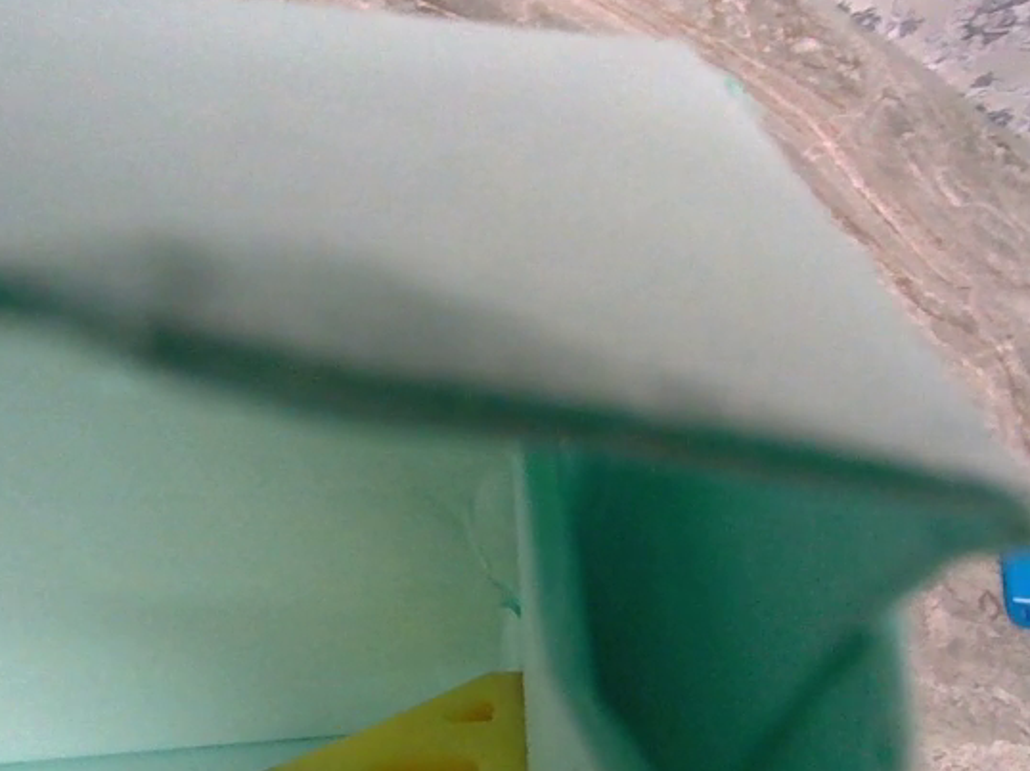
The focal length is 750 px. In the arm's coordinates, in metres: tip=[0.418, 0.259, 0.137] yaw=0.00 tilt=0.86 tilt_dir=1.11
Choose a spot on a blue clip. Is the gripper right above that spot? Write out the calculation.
Blue clip: pixel (1025, 586)
Spot straight below the gripper: (358, 687)
Offset right in the image ≈ 0.287 m
Offset up in the image ≈ 0.034 m
Image right, in the arm's axes = (cos(yaw), sin(yaw)) = (cos(0.00), sin(0.00)) = (1.000, 0.000)
Image up, in the arm's axes = (-sin(yaw), cos(yaw)) = (0.000, 1.000)
Move = offset right × image right + offset up × image up = 0.287 × (1.000, 0.000) + 0.034 × (0.000, 1.000) = (0.287, 0.034) m
Goal = tip + move = (0.418, 0.259) + (0.287, 0.034) = (0.705, 0.293) m
Length of the move = √(0.287² + 0.034²) = 0.289 m
Lined up (within 0.02 m)? 0.289 ≥ 0.02, so no
